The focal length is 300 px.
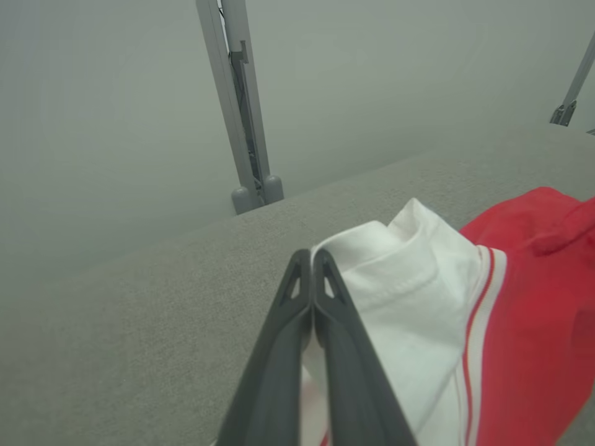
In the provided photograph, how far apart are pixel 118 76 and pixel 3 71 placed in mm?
139

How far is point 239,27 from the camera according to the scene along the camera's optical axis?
508 millimetres

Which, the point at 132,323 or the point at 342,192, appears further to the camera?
the point at 342,192

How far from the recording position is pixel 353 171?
77.5cm

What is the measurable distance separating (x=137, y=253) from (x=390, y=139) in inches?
24.64

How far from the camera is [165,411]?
207 millimetres

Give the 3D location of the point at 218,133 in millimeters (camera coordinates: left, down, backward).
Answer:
(147, -167, -585)

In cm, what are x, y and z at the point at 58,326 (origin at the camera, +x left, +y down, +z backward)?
(22.0, 9.5, -28.3)

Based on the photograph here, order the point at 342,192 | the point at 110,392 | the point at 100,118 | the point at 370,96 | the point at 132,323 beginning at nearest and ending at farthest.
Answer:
the point at 110,392, the point at 132,323, the point at 342,192, the point at 100,118, the point at 370,96

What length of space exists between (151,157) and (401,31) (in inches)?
21.28

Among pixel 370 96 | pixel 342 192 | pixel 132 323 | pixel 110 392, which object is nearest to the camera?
pixel 110 392

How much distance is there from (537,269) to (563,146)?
42.2 cm

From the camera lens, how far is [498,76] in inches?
29.99

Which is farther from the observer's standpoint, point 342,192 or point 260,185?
point 260,185

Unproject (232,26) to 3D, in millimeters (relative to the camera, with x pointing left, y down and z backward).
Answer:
(105, -316, -504)

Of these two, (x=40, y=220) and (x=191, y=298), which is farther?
(x=40, y=220)

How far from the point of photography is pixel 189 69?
50.6 cm

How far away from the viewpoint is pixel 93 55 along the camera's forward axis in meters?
0.447

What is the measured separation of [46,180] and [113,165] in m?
0.101

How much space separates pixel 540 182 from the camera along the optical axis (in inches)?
14.63

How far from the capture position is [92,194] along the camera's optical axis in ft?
1.816

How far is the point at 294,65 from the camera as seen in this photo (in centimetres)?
57.3

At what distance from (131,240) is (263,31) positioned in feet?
1.531
